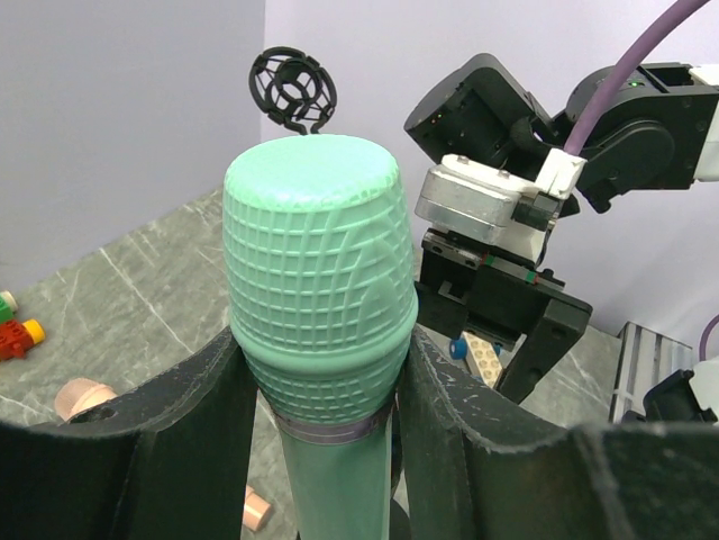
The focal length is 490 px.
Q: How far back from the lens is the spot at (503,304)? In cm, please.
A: roughly 28 cm
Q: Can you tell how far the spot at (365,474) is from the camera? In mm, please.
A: roughly 139 mm
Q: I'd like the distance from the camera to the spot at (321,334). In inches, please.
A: roughly 4 in
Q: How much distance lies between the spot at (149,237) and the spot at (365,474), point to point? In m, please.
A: roughly 0.68 m
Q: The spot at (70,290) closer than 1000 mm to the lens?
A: yes
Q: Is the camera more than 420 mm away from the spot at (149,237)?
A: yes
